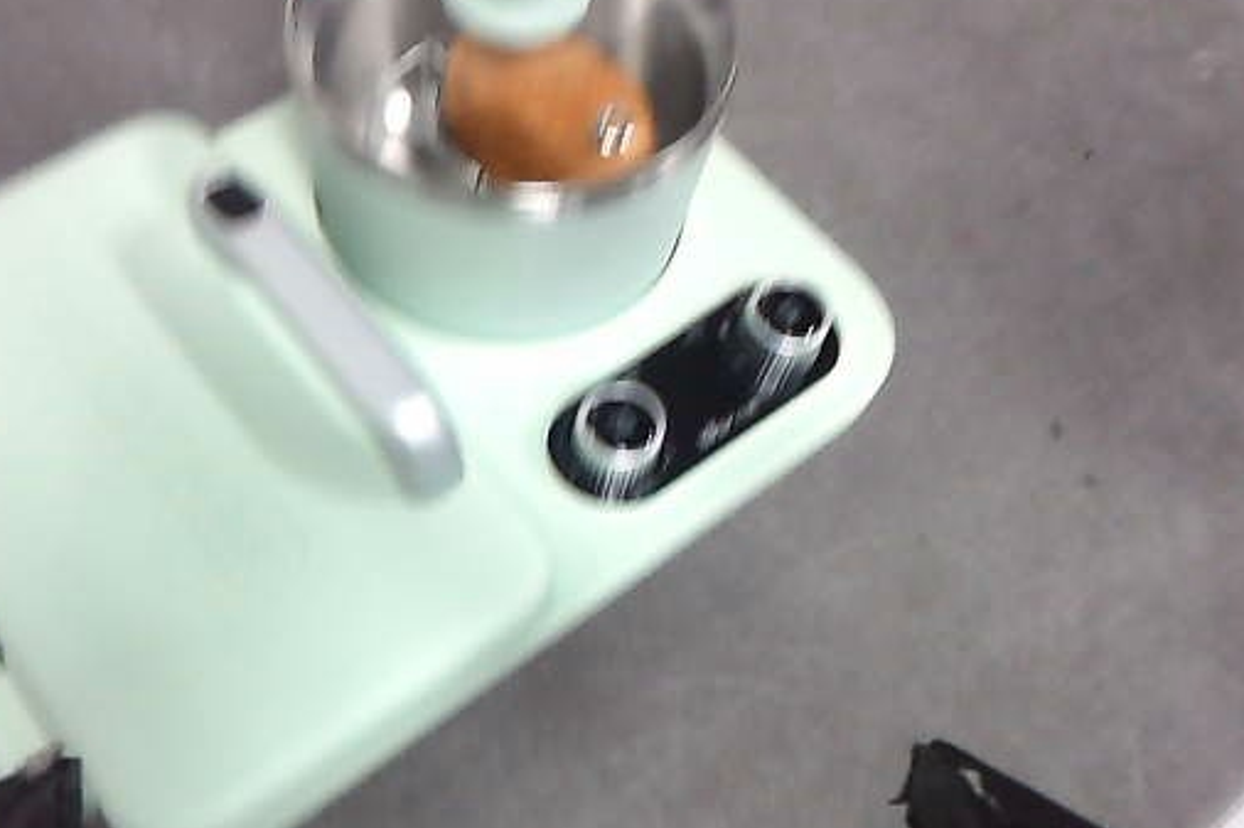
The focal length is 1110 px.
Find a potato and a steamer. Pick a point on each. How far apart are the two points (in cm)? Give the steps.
Potato: pixel (542, 109), depth ≈ 38.4 cm
Steamer: pixel (492, 269), depth ≈ 39.0 cm
Offset in the image plane ≈ 5.6 cm
Depth offset = 39.0 - 38.4 = 0.6 cm
Total distance = √(offset in the image plane² + depth offset²) = √(5.6² + 0.6²) = 5.6 cm
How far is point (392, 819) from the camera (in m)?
0.424
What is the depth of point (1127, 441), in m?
0.499
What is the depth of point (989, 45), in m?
0.588
